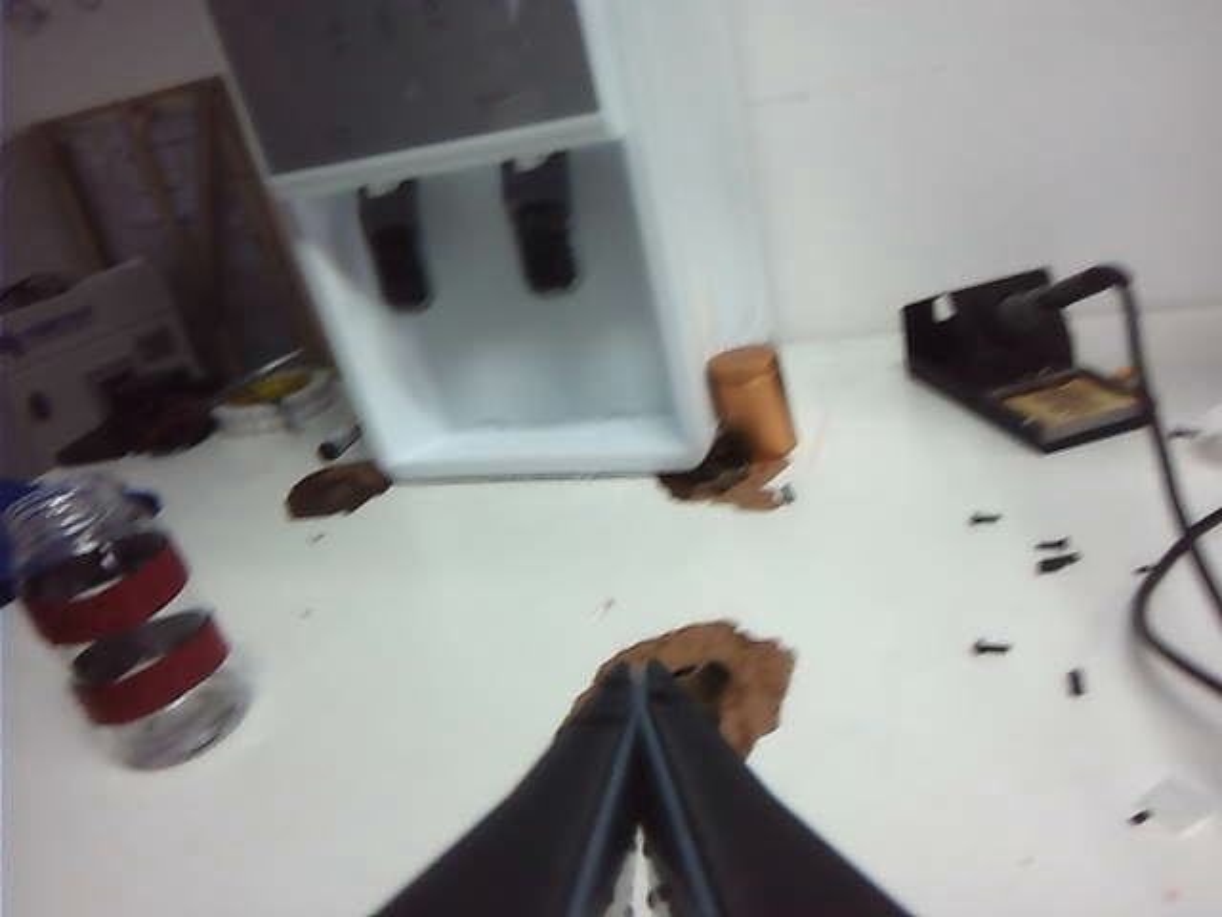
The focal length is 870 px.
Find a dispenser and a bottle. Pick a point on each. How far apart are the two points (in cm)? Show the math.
Dispenser: pixel (480, 390), depth ≈ 63.4 cm
Bottle: pixel (125, 621), depth ≈ 36.3 cm
Offset across the image ≈ 15.6 cm
Depth offset = 63.4 - 36.3 = 27.1 cm
Total distance = sqrt(offset across the image^2 + depth offset^2) = sqrt(15.6^2 + 27.1^2) = 31.3 cm
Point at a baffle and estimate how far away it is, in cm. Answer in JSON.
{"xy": [541, 220], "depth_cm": 50.0}
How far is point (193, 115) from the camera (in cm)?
218.3
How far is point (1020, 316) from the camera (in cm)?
52.6
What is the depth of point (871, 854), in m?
0.276
